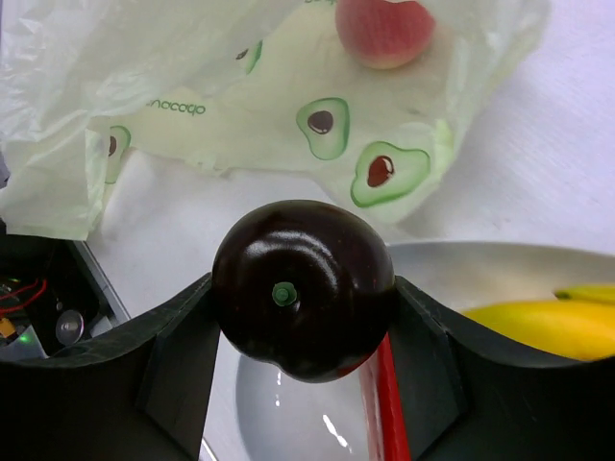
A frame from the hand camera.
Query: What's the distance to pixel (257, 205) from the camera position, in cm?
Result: About 30.9 centimetres
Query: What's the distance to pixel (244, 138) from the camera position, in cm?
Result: About 32.3 centimetres
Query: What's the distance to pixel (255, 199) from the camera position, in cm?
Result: About 31.1 centimetres
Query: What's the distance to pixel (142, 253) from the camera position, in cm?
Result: About 32.9 centimetres
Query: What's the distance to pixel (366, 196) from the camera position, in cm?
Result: About 23.9 centimetres
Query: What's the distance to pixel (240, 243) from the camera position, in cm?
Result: About 11.9 centimetres
